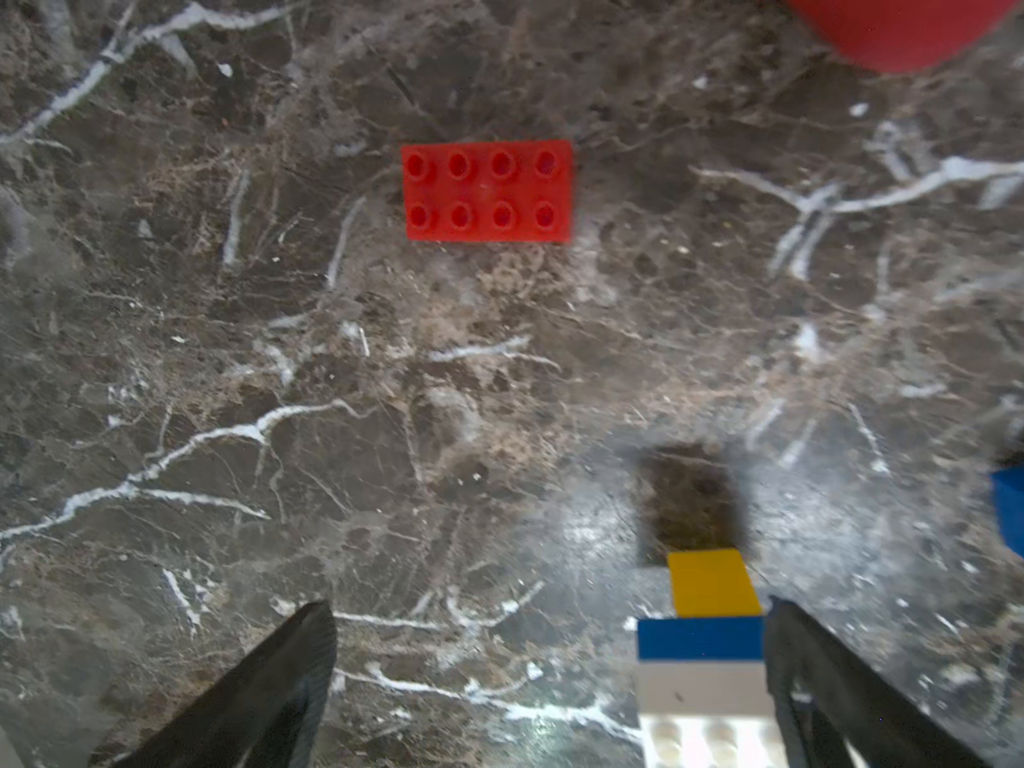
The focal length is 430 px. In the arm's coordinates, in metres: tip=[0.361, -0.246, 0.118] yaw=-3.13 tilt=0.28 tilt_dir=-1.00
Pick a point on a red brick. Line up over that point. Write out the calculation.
Red brick: pixel (487, 192)
Going straight down, the gripper lands at: (583, 447)
Error right in the image ≈ -0.035 m
Error up in the image ≈ 0.099 m
Image right, in the arm's axes = (cos(yaw), sin(yaw)) = (cos(-3.13), sin(-3.13)) = (-1.000, -0.012)
Image up, in the arm's axes = (-sin(yaw), cos(yaw)) = (0.012, -1.000)
Move = error right × image right + error up × image up = -0.035 × (-1.000, -0.012) + 0.099 × (0.012, -1.000) = (0.036, -0.099) m
Goal = tip + move = (0.361, -0.246) + (0.036, -0.099) = (0.397, -0.345) m
Length of the move = √(0.036² + (-0.099)²) = 0.105 m
Lined up to begin with (within 0.02 m)? 0.105 ≥ 0.02, so no
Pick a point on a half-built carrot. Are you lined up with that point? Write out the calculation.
Half-built carrot: pixel (703, 638)
Going straight down, the gripper lands at: (583, 447)
Error right in the image ≈ 0.047 m
Error up in the image ≈ -0.048 m
Image right, in the arm's axes = (cos(yaw), sin(yaw)) = (cos(-3.13), sin(-3.13)) = (-1.000, -0.012)
Image up, in the arm's axes = (-sin(yaw), cos(yaw)) = (0.012, -1.000)
Move = error right × image right + error up × image up = 0.047 × (-1.000, -0.012) + (-0.048) × (0.012, -1.000) = (-0.048, 0.047) m
Goal = tip + move = (0.361, -0.246) + (-0.048, 0.047) = (0.313, -0.199) m
Length of the move = √((-0.048)² + 0.047²) = 0.067 m
Lined up (within 0.02 m)? 0.067 ≥ 0.02, so no
